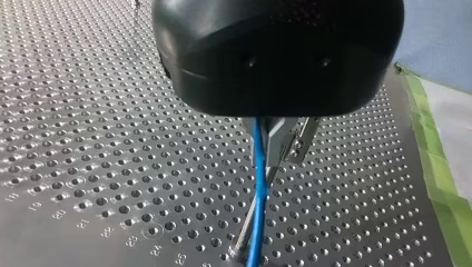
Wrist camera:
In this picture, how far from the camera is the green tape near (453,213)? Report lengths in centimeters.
38.1

